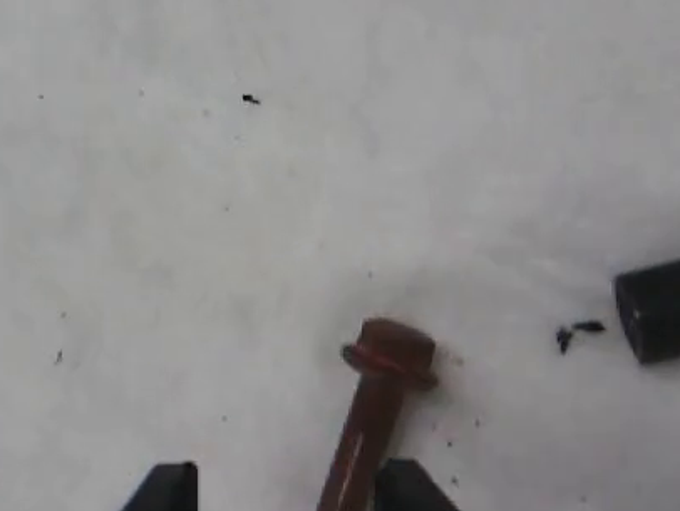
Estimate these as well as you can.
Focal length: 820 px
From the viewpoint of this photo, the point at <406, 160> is 18 centimetres away.
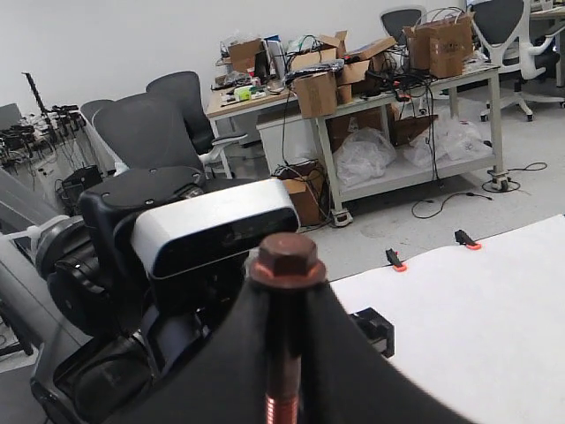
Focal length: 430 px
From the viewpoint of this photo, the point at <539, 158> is 299 centimetres away.
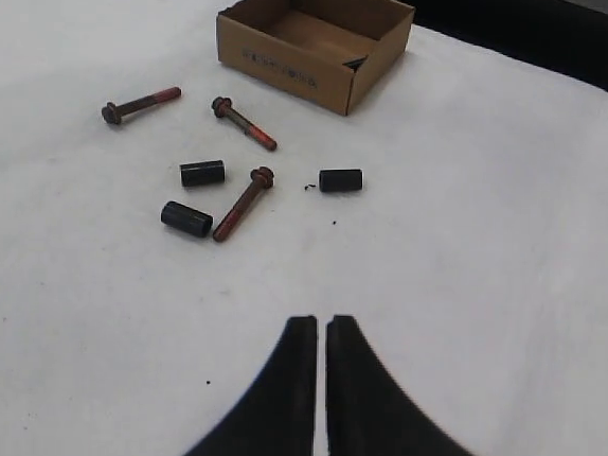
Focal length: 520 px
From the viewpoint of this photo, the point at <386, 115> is 50 centimetres away.
